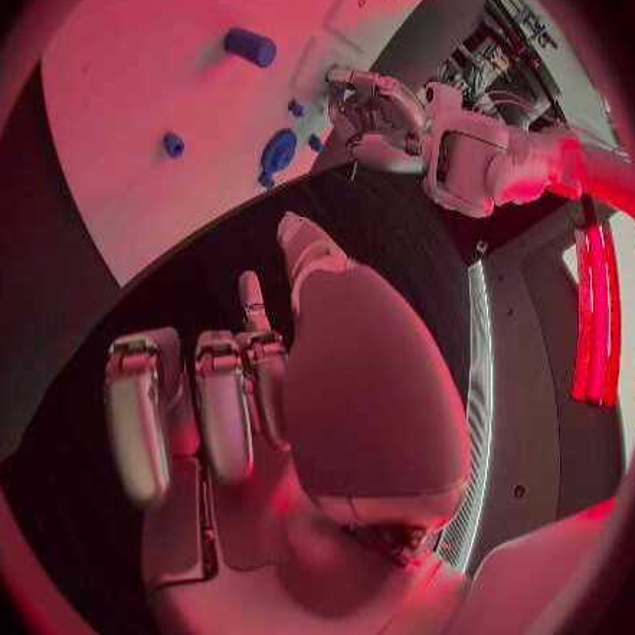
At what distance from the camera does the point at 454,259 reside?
1.916m

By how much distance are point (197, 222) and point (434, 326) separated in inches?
55.96

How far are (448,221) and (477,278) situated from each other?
70.6cm

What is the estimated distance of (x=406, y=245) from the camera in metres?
1.285

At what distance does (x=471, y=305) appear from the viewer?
189.6 cm

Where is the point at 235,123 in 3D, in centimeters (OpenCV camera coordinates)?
(-7.7, -15.1, 14.1)

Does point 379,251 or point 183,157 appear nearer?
point 183,157

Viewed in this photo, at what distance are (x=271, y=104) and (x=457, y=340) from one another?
181.5cm

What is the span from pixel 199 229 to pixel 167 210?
82mm

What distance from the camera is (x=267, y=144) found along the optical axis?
8.26 inches

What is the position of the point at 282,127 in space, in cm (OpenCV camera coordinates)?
(-4.3, -19.9, 20.5)

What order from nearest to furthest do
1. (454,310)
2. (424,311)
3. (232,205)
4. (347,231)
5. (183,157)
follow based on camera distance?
1. (183,157)
2. (232,205)
3. (347,231)
4. (424,311)
5. (454,310)

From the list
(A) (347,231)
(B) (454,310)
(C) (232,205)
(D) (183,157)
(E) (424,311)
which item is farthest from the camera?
(B) (454,310)

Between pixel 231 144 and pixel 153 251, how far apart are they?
0.438ft

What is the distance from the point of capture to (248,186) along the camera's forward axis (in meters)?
0.254

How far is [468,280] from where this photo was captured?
211.8cm

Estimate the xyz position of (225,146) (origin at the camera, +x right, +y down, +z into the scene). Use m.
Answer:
(-0.093, -0.142, 0.156)

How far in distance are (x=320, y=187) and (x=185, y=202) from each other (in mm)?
895

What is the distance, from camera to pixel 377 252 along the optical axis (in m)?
1.060

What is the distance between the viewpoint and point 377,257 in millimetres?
1049

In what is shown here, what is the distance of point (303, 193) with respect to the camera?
0.846 metres

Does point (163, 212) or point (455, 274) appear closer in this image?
point (163, 212)

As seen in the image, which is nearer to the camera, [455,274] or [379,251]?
[379,251]
